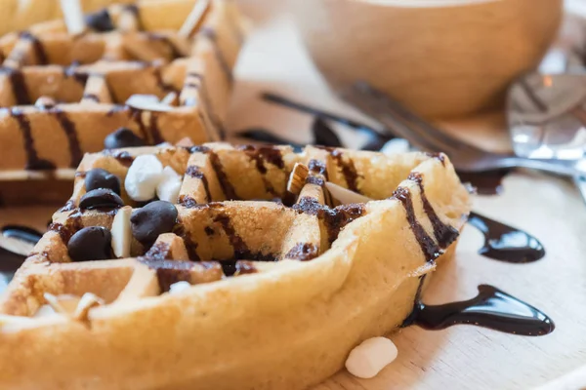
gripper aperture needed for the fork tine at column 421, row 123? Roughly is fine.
4 millimeters
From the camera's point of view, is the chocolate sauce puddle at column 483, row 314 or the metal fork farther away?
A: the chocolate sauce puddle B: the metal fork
B
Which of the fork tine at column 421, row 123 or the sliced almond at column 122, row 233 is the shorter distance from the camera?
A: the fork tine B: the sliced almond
B
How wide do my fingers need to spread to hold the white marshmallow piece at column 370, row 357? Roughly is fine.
8 millimeters
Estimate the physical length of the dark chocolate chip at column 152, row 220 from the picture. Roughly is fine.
12 millimeters
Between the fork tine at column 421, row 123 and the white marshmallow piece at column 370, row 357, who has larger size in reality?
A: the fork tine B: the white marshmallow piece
A
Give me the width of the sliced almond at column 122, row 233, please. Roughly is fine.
5 millimeters
